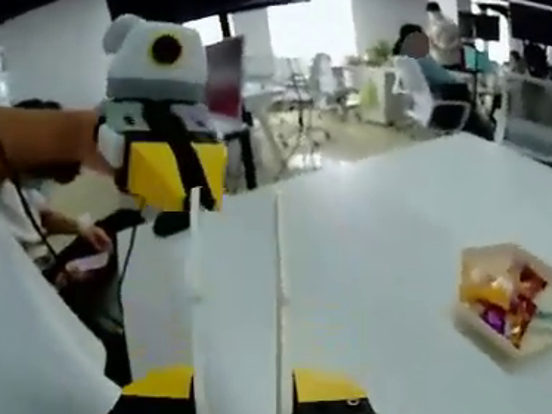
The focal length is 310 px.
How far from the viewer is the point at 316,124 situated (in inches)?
156.41

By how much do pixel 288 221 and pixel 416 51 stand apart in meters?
2.154

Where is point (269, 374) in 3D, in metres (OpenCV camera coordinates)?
(-0.004, 0.182, 0.306)

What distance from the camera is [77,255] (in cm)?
90.2

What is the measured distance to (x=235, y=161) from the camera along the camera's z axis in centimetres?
245.5

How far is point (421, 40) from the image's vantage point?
6.496 ft

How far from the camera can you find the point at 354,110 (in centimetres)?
419.3

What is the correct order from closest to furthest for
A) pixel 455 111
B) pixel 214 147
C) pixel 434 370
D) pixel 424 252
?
pixel 214 147, pixel 434 370, pixel 424 252, pixel 455 111

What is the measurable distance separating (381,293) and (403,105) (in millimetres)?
3777

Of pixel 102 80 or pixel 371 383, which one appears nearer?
pixel 371 383

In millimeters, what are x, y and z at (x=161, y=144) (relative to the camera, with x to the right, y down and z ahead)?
(-60, -34, 157)

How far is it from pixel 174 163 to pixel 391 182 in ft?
2.052

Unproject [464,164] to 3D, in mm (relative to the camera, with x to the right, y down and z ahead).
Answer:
(527, -122, 757)

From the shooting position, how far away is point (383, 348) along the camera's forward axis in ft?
1.056

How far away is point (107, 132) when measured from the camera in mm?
171

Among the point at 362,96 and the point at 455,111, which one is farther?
the point at 362,96

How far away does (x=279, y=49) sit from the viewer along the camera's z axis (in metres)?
4.580

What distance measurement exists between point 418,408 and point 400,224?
350 mm

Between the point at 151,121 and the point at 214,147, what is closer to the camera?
the point at 214,147

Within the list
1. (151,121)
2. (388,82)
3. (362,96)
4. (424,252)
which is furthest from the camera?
(362,96)

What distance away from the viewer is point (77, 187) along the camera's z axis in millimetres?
3129

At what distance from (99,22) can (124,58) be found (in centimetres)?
442.0

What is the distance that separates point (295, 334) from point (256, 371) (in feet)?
0.225
